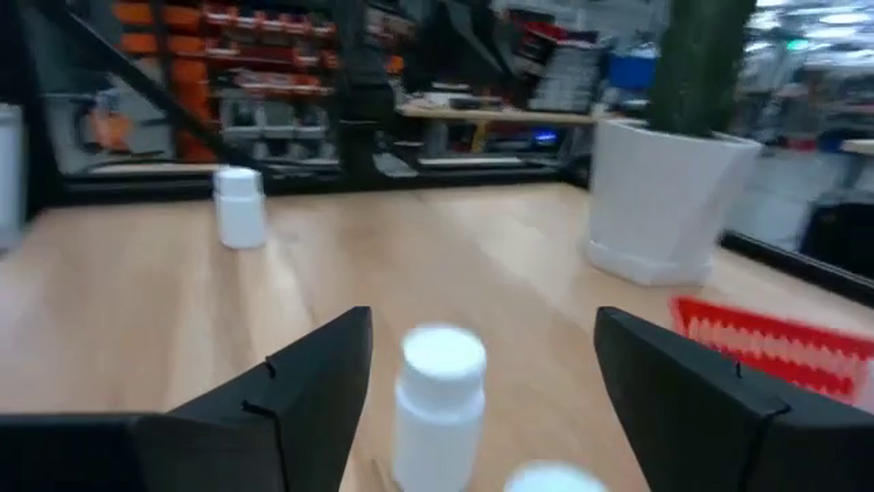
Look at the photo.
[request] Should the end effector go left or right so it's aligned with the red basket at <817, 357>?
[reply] right
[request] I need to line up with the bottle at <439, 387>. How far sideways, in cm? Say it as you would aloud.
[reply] left one centimetre
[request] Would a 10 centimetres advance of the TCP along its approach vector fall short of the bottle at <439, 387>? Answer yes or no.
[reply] no
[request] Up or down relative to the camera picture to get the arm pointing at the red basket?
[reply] down
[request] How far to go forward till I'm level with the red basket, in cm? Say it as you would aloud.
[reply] thirteen centimetres
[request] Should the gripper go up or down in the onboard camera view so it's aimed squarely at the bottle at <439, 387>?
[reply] down
